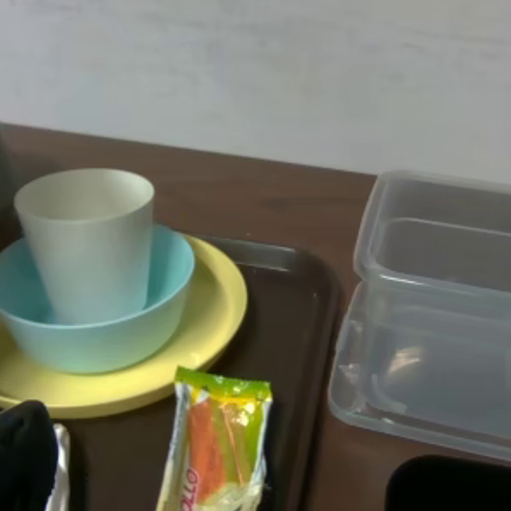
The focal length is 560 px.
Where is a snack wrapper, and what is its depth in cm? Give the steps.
Position in the image: (210, 463)
Endpoints: (167, 461), (265, 478)
Apparent span = sqrt((265 - 167)**2 + (478 - 461)**2) = 99 px
Actual span ~ 4.5 cm
Depth = focal length * actual span / apparent span = 560 * 4.5 / 99 = 25.5 cm
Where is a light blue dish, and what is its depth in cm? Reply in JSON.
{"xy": [96, 347], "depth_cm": 29.9}
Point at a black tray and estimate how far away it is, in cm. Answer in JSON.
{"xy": [494, 504], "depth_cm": 25.0}
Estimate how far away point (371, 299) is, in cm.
27.1
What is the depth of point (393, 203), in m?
0.35
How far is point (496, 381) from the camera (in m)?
0.28
